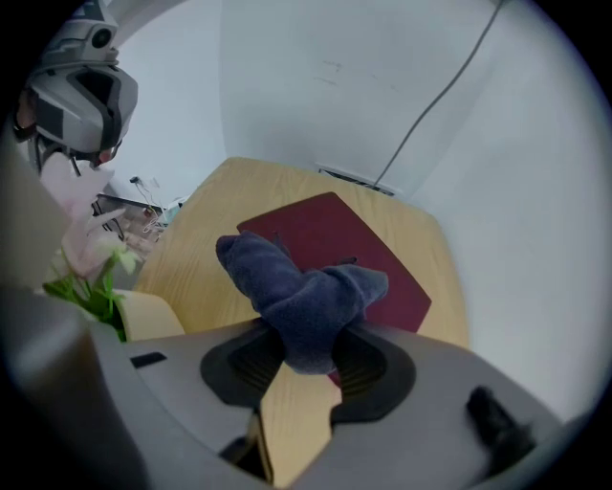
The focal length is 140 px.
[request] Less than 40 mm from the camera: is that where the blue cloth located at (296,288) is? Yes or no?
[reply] no
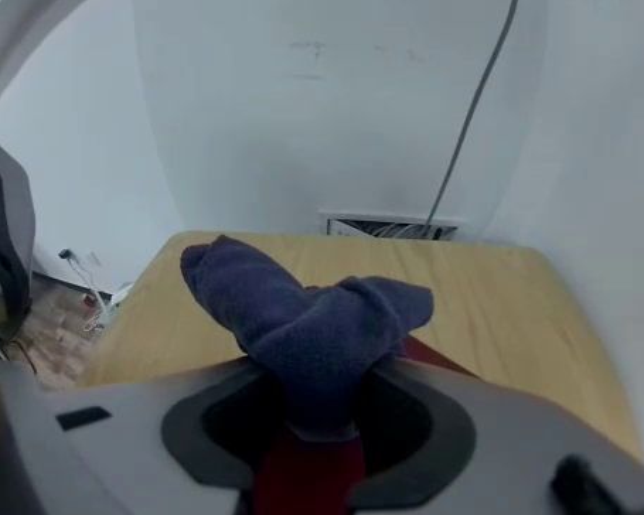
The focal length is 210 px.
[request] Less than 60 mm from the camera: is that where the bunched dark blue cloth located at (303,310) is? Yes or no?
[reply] no
